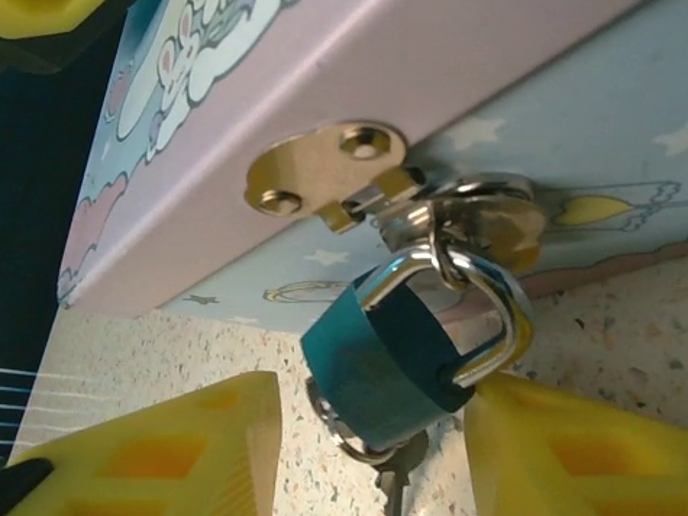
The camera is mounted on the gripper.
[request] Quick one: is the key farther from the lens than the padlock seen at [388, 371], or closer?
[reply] farther
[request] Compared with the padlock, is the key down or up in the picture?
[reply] down
